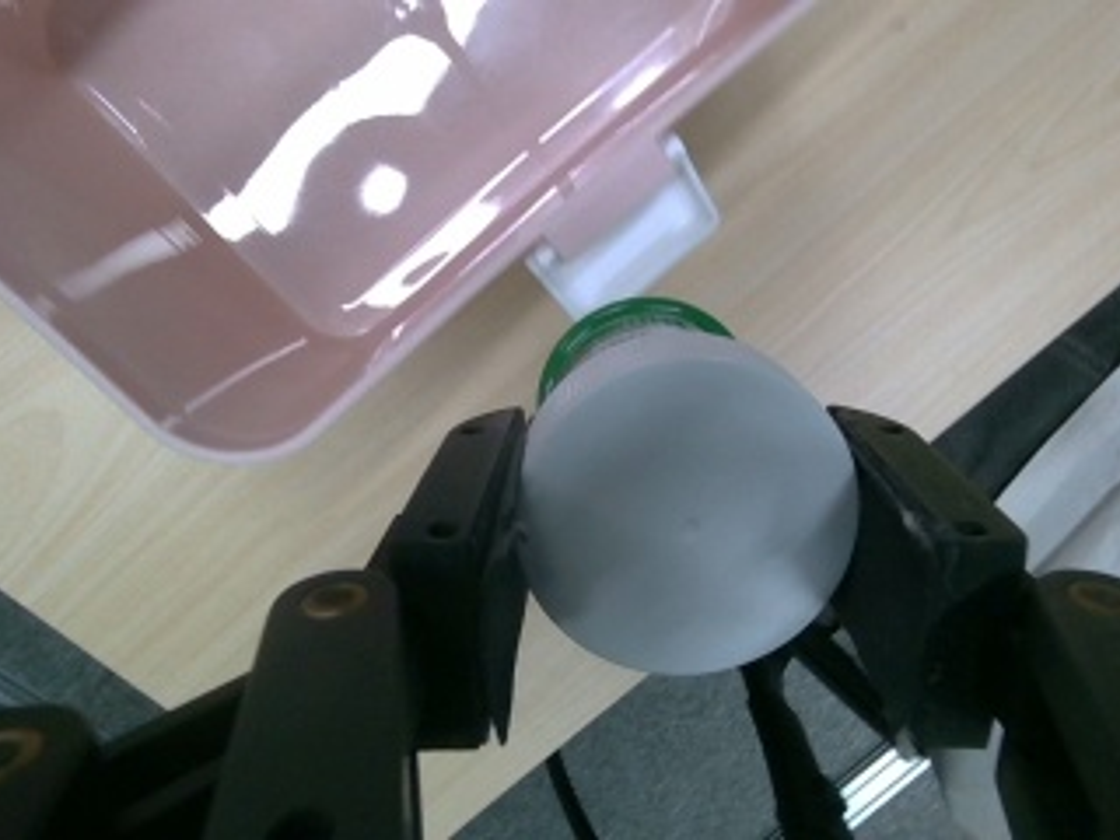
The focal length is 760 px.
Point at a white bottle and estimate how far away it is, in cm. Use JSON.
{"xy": [684, 516], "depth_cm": 8.8}
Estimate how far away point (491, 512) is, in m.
0.082
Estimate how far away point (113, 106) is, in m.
0.253
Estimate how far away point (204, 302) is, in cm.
22.4
